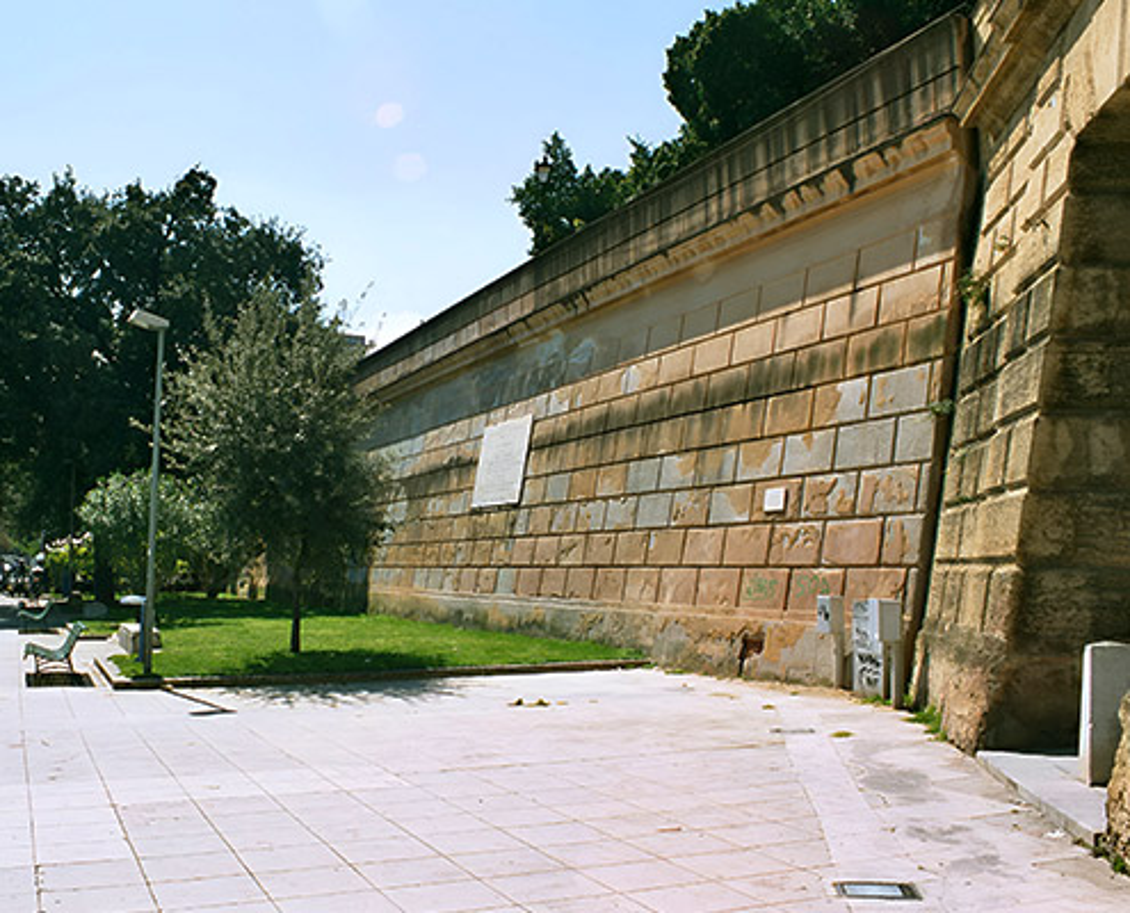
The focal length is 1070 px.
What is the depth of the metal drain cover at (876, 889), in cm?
466.4
